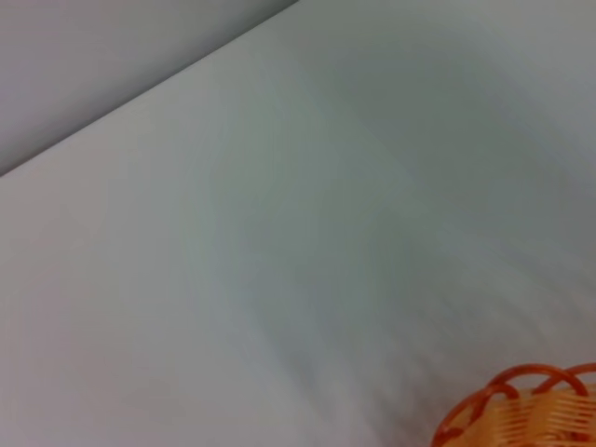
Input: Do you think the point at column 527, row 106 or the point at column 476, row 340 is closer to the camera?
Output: point at column 476, row 340
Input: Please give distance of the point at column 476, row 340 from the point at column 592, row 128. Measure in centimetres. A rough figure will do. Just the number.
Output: 14
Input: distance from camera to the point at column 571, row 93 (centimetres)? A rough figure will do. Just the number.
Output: 33
